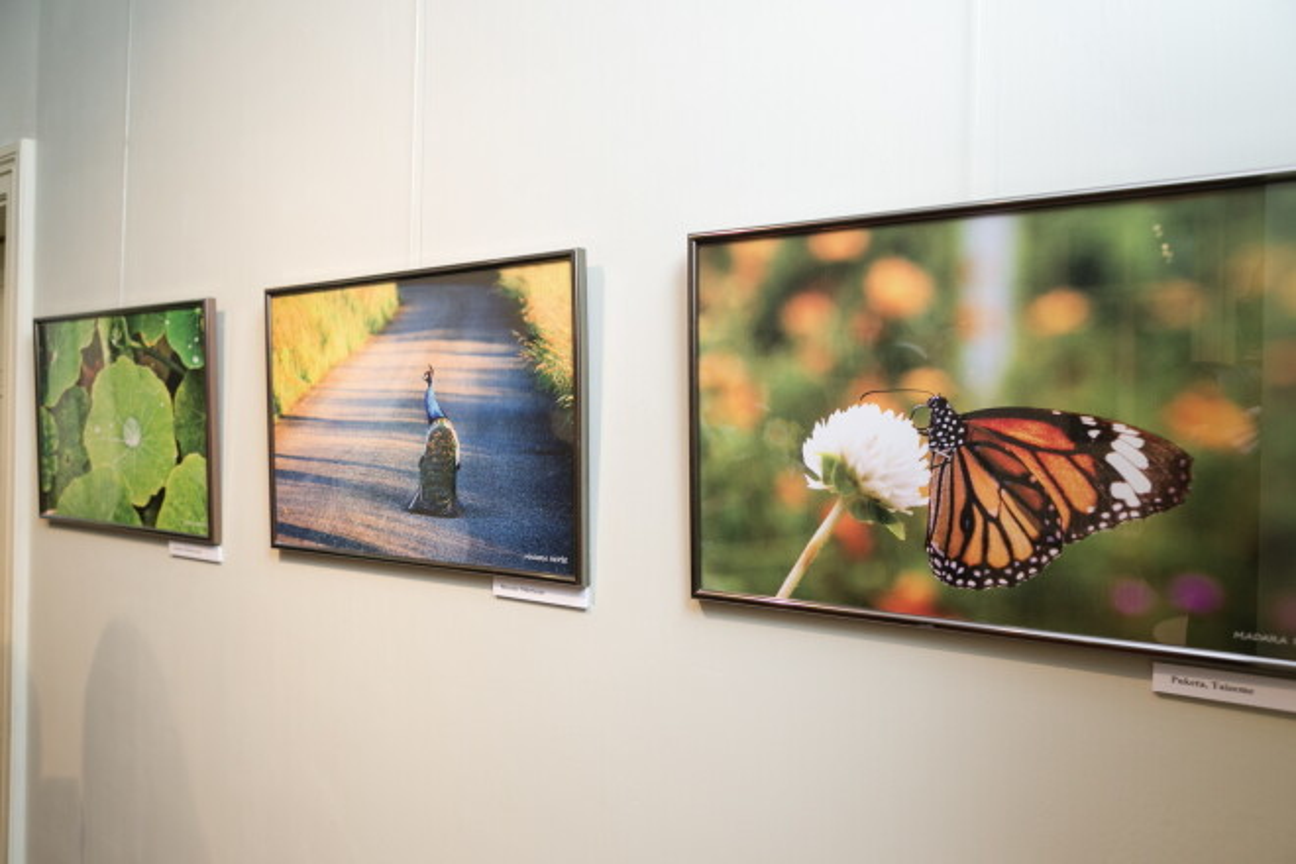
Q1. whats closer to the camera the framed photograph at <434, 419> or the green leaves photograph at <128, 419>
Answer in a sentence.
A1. That's the framed photograph.

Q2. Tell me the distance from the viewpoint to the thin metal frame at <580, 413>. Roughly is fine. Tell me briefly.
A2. Somewhere near 1.2 m.

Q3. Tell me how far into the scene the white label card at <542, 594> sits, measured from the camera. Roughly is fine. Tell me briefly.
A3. Around 1.3 m.

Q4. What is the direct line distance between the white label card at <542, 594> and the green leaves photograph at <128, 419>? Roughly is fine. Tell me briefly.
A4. 1.0 m

